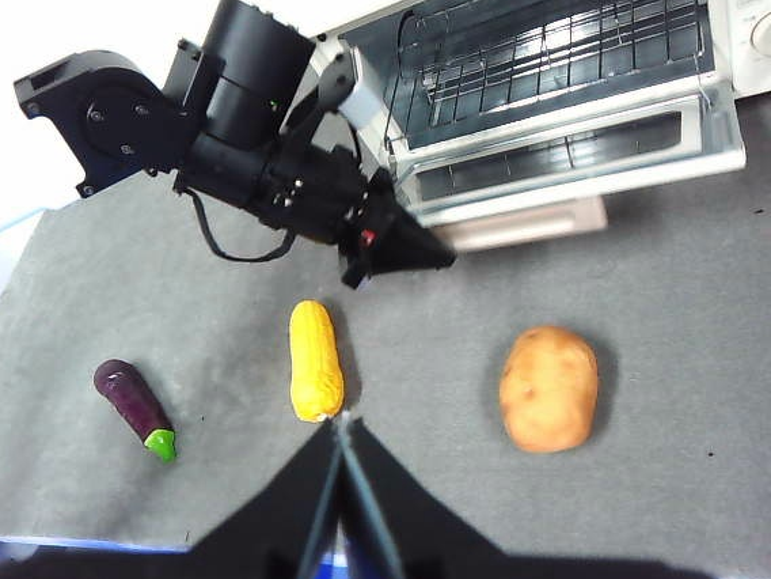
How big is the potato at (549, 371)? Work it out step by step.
Actual size ≈ 8.5 cm
Edges: (549, 326), (549, 451)
Size in pixels = 451 − 326 = 125 px
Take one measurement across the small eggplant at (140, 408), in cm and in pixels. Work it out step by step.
Actual size ≈ 3.5 cm
Edges: (126, 421), (153, 397)
Size in pixels = √((153 − 126)² + (421 − 397)²) = 36 px
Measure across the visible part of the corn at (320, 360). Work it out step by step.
Actual size ≈ 4.1 cm
Edges: (292, 361), (339, 360)
Size in pixels = √((339 − 292)² + (361 − 360)²) = 47 px
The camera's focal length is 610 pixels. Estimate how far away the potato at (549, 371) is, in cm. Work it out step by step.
Distance = focal length × actual size ÷ size in pixels = 610 × 8.5 ÷ 125 = 41.5 cm
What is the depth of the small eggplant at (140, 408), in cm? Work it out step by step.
Distance = focal length × actual size ÷ size in pixels = 610 × 3.5 ÷ 36 = 59.3 cm
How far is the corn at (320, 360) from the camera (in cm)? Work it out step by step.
Distance = focal length × actual size ÷ size in pixels = 610 × 4.1 ÷ 47 = 53.2 cm
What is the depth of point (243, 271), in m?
0.699
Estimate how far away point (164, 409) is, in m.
0.649
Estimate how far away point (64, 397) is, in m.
0.747
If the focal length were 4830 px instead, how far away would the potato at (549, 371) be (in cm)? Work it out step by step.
Distance = focal length × actual size ÷ size in pixels = 4830 × 8.5 ÷ 125 = 328.4 cm
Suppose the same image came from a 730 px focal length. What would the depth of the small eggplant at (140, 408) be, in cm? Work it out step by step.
Distance = focal length × actual size ÷ size in pixels = 730 × 3.5 ÷ 36 = 71.0 cm
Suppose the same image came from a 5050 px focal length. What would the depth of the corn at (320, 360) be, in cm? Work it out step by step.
Distance = focal length × actual size ÷ size in pixels = 5050 × 4.1 ÷ 47 = 440.5 cm
